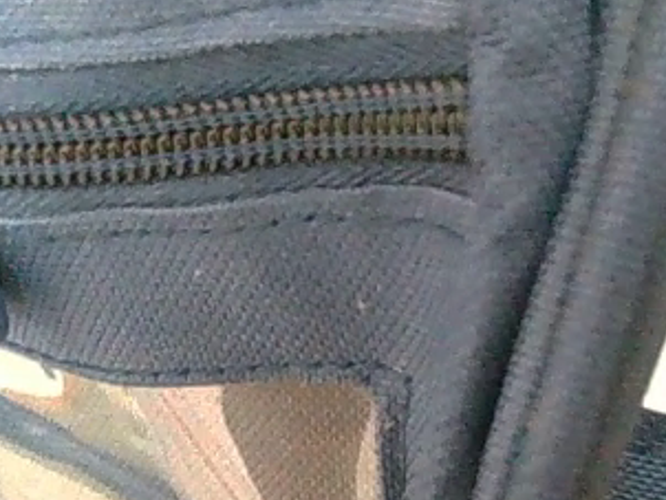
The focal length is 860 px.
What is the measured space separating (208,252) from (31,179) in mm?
27

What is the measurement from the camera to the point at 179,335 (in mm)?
106

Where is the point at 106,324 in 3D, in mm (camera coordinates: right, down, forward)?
(-28, 9, 110)

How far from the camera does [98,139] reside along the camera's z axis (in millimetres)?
102

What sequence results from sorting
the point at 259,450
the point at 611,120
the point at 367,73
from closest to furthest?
the point at 611,120 < the point at 367,73 < the point at 259,450

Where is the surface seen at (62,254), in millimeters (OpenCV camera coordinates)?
(-33, 1, 109)

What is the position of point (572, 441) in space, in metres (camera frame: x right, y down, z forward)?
(0.018, 0.014, 0.062)

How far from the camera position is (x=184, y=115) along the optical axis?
0.096 meters

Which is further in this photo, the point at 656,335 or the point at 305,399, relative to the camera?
the point at 305,399

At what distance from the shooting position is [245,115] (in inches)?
3.65

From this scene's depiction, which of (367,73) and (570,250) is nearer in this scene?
(570,250)

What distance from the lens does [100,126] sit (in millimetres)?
101

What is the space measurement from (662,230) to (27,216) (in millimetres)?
80

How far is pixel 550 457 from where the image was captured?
62 mm

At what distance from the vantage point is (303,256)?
0.095 metres

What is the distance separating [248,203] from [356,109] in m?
0.017

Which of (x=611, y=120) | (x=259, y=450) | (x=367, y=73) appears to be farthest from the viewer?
(x=259, y=450)

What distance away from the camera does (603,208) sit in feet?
0.198

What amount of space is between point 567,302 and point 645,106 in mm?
15

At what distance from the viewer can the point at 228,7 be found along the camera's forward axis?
0.089 metres

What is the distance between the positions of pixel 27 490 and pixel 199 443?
4.4 cm

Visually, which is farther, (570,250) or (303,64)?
(303,64)
